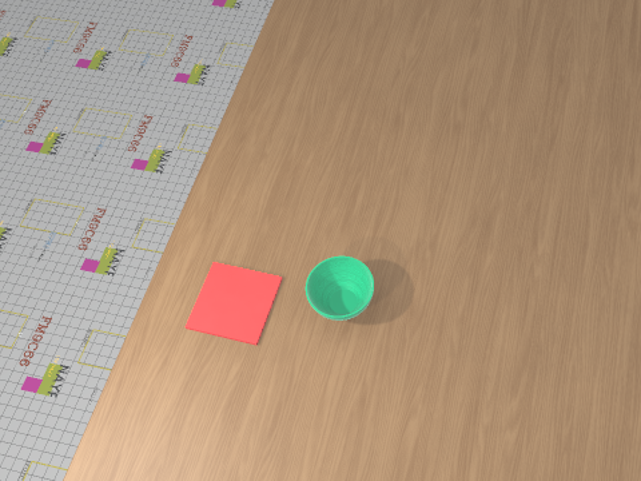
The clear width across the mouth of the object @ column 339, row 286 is 85 mm.
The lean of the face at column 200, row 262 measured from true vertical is 90 degrees.
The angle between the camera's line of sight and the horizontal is 58 degrees.
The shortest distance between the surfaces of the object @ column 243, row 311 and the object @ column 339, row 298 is 57 mm.
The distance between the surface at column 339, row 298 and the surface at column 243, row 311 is 130 mm.
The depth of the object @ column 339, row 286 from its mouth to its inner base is 45 mm.
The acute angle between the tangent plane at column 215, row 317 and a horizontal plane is 0 degrees.
